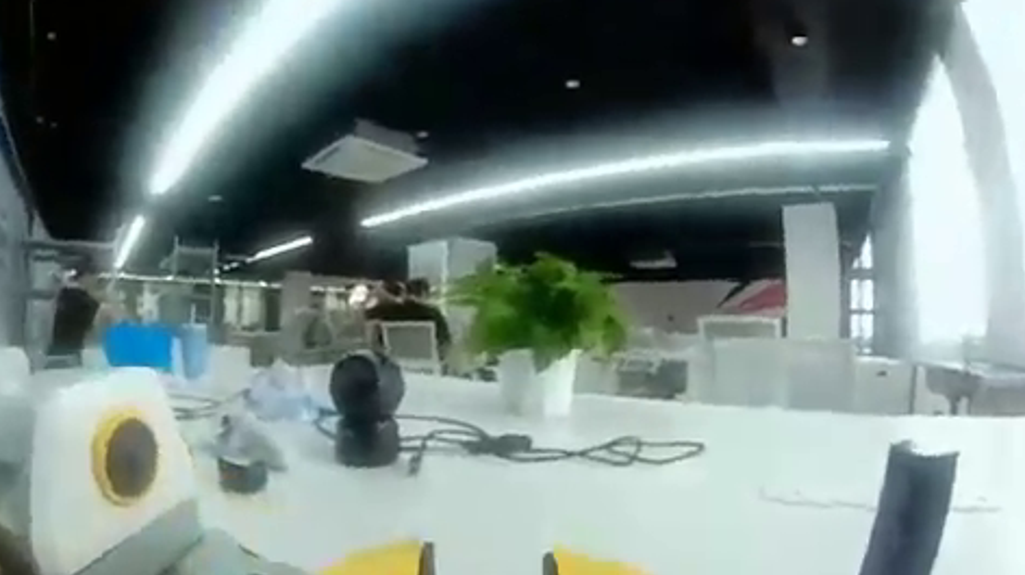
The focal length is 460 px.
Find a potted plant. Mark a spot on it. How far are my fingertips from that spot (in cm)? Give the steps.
Where the fingertips would meet: at (546, 516), depth ~ 12.8 cm
Potted plant: at (543, 313), depth ~ 85.7 cm
Ahead = object depth - fingertip depth = 85.7 - 12.8 = 72.9 cm
Right of the fingertips ~ 5.6 cm
Down from the fingertips ~ -8.2 cm
Total distance = sqrt(ahead**2 + right**2 + down**2) = sqrt(72.9**2 + 5.6**2 + (-8.2)**2) = 73.6 cm
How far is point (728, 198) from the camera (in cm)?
467.1
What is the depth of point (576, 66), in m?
2.80
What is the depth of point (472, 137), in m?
3.89
